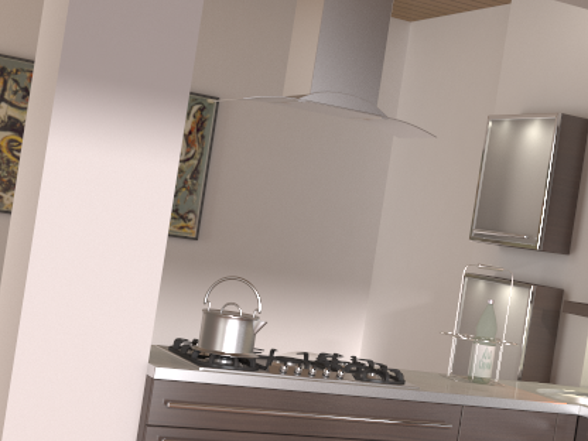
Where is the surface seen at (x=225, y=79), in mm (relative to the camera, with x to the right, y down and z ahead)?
(-374, -781, 7072)

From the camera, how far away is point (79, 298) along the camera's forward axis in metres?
3.85

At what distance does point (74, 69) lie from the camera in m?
3.81

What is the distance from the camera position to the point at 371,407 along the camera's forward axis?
13.6 ft

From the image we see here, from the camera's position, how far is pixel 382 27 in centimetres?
426

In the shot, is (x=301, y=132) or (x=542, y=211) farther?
(x=301, y=132)

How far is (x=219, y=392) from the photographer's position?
13.0ft

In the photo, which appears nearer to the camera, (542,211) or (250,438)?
(250,438)

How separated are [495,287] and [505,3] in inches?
66.2

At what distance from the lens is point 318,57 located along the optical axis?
13.7 feet

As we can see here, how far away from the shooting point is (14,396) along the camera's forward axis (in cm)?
380

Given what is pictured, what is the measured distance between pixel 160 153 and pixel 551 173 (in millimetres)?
2055

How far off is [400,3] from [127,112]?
3380 millimetres

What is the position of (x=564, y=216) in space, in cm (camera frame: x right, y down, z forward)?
(117, -2, 535)

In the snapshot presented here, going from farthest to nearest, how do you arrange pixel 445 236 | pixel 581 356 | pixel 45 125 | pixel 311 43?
pixel 445 236 → pixel 581 356 → pixel 311 43 → pixel 45 125

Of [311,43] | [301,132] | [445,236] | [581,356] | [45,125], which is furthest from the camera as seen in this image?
[301,132]

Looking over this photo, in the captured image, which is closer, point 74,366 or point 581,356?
point 74,366

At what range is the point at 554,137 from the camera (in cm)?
531

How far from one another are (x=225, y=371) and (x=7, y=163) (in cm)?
303

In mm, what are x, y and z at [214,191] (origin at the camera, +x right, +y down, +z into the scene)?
(-439, -160, 7083)

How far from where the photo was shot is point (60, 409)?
3.85 metres

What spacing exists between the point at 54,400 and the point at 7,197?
2988 millimetres

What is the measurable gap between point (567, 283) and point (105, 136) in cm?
236
